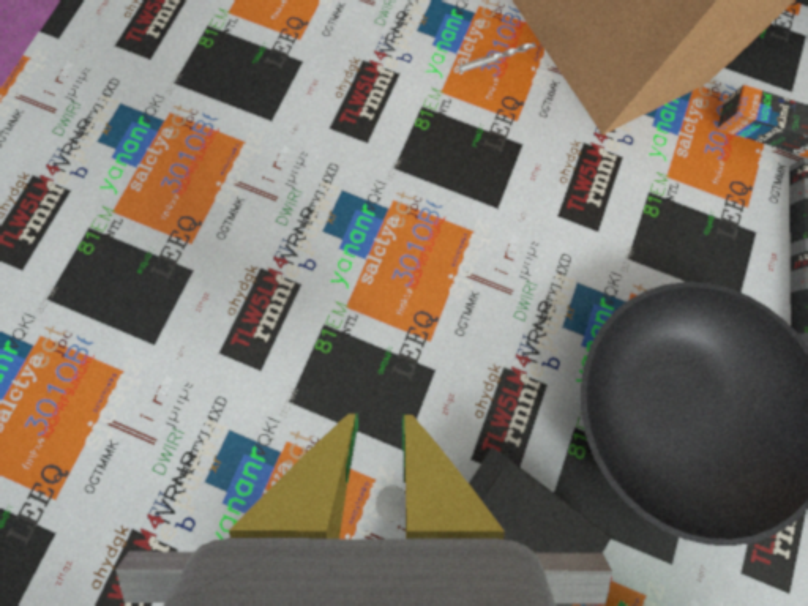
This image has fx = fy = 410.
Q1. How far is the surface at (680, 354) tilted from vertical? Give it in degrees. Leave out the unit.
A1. 90

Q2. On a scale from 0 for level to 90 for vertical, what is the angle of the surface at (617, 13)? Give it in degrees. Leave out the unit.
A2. 90

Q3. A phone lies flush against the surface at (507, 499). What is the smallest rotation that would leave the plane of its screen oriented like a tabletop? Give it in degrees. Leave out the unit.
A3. 0

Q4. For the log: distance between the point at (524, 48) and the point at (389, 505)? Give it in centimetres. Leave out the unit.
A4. 30.0

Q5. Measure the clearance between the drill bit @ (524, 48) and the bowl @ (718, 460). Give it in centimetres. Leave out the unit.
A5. 17.8

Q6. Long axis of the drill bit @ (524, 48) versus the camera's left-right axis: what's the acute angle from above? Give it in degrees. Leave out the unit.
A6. 21

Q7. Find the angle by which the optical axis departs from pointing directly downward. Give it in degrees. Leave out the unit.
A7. 11

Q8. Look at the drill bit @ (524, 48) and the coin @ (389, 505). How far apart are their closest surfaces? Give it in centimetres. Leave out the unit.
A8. 26.2

